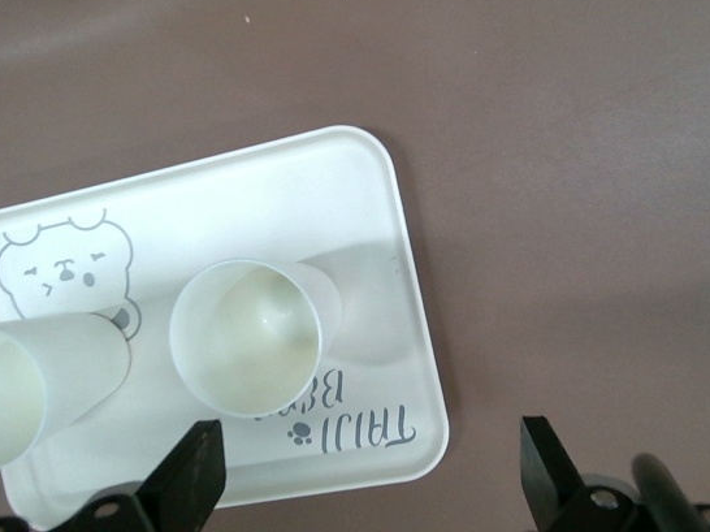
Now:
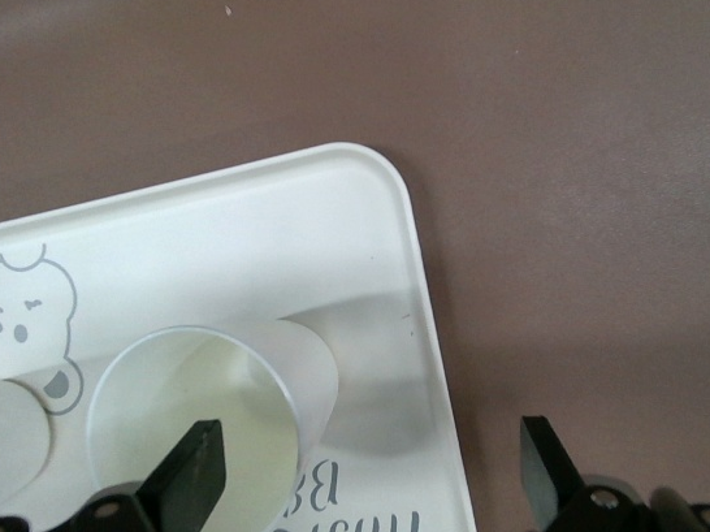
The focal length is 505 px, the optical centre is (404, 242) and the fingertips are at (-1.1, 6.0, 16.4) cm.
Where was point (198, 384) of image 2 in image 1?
[236, 310]
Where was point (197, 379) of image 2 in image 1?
[235, 306]
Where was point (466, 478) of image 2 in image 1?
[440, 382]
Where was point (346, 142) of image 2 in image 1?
[343, 125]
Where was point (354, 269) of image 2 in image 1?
[352, 223]
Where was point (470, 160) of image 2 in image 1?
[440, 137]
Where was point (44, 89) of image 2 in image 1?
[98, 83]
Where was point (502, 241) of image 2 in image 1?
[465, 200]
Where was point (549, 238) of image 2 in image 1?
[500, 197]
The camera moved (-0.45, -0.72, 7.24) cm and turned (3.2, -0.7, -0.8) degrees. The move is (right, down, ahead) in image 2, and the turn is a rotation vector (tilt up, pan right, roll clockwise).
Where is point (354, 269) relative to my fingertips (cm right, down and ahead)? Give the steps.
Match in image 1: (352, 223)
Lens distortion: small
Corrected for the turn = (352, 223) rotated by (-3.2, 0.7, 0.8) degrees = (358, 251)
Parallax in y = 251 − 269 = -18 px
Pixels from centre = 251 − 242 = 9 px
Depth = (focal length × move down − pixels from centre × move ahead) / parallax = (505 × (-0.72) − 9 × 7.24) / (-18) = (-363.6 − 65.16) / (-18) = -428.76 / (-18) = 23.8 cm
Right of the camera = (x − centre x) × depth / focal length = (354 − 404) × 23.8 / 505 = -2.4 cm
Down from the camera = (y − centre y) × depth / focal length = (269 − 242) × 23.8 / 505 = 1.3 cm
Offset = (right, down, depth) − fingertips = (-2.4, 1.3, 23.8) − (-1.1, 6.0, 16.4) = (-1.3, -4.7, 7.4) cm
Between the fingers? no
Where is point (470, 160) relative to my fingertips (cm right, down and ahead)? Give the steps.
Match in image 1: (440, 137)
Lens distortion: small
Corrected for the turn = (440, 137) rotated by (-3.2, 0.7, 0.8) degrees = (447, 167)
Parallax in x = 447 − 470 = -23 px
Pixels from centre = 447 − 404 = 43 px
Depth = (focal length × move right − pixels from centre × move ahead) / parallax = (505 × (-0.45) − 43 × 7.24) / (-23) = (-227.25 − 311.32) / (-23) = -538.57 / (-23) = 23.4 cm
Right of the camera = (x − centre x) × depth / focal length = (470 − 404) × 23.4 / 505 = 3.1 cm
Down from the camera = (y − centre y) × depth / focal length = (160 − 242) × 23.4 / 505 = -3.8 cm
Offset = (right, down, depth) − fingertips = (3.1, -3.8, 23.4) − (-1.1, 6.0, 16.4) = (4.2, -9.8, 7.0) cm
Between the fingers? no
